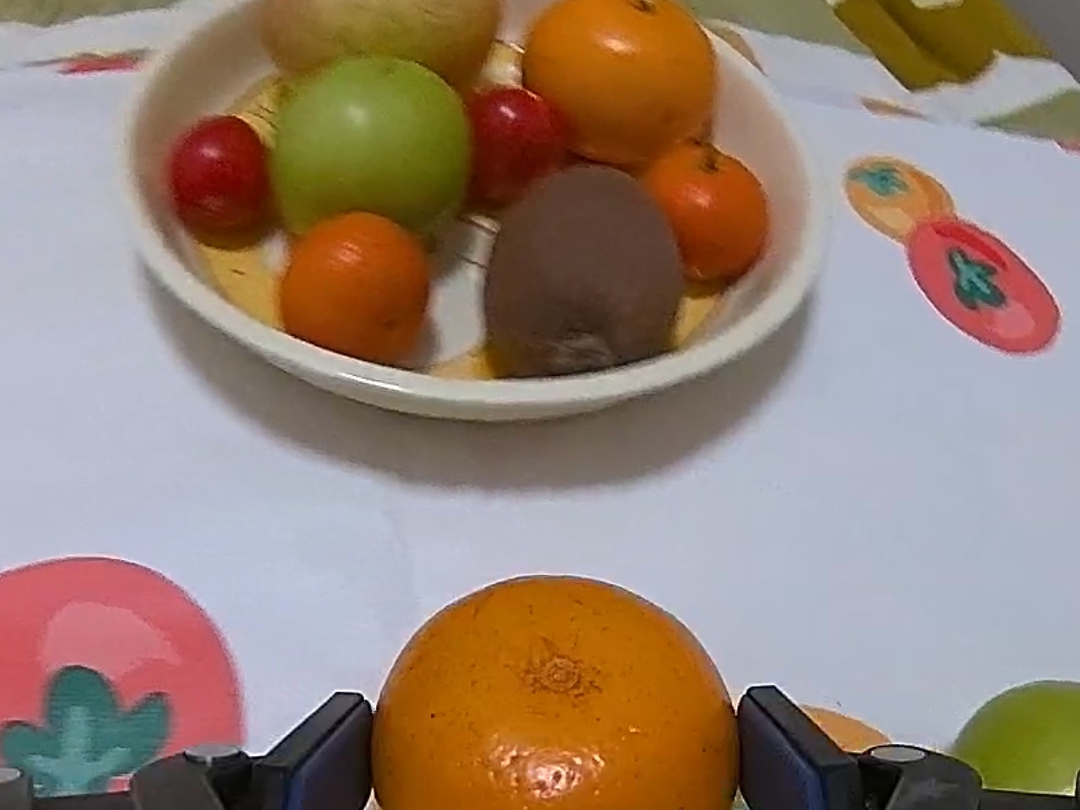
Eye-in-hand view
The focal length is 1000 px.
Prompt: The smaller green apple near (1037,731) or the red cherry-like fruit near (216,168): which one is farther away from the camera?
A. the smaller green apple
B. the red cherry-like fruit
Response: B.

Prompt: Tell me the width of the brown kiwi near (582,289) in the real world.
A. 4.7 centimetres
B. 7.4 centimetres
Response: A.

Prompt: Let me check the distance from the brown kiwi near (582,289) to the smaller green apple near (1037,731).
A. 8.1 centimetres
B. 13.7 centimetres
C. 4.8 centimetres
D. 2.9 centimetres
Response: B.

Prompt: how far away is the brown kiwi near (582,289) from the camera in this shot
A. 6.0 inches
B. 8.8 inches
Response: B.

